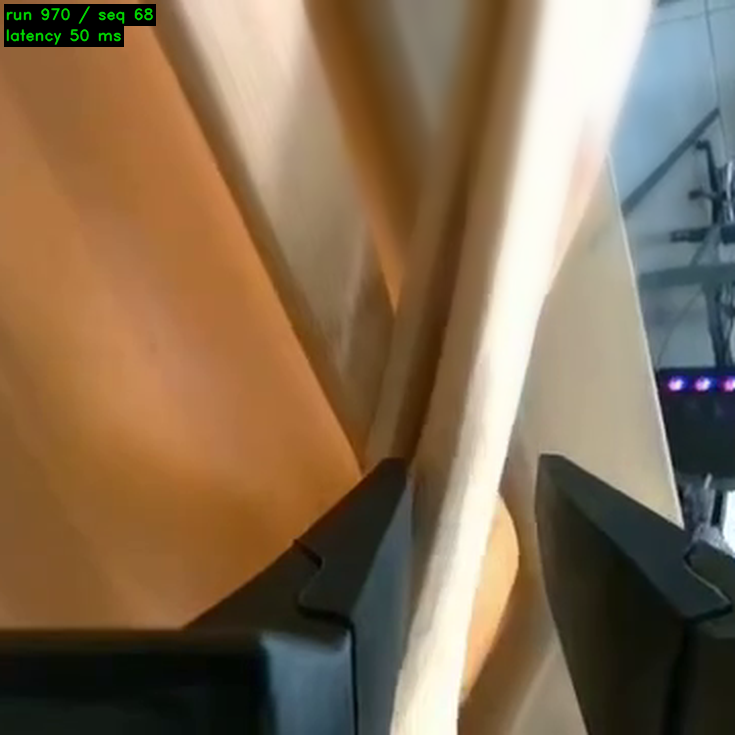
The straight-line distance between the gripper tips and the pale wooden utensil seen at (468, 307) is 1 in.
